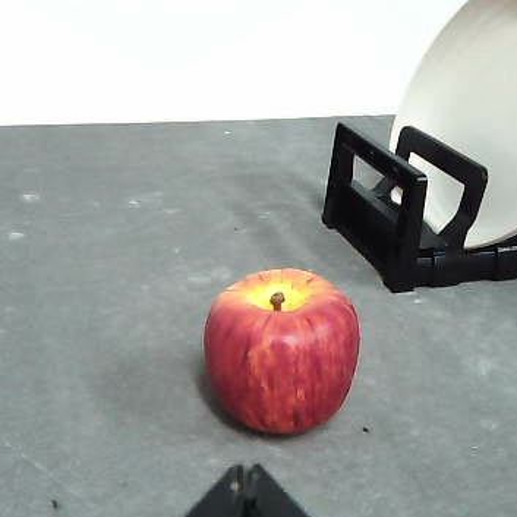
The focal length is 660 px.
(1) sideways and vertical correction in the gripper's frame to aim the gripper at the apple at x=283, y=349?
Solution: 1.6 cm right and 2.4 cm down
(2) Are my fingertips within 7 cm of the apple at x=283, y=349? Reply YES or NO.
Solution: NO
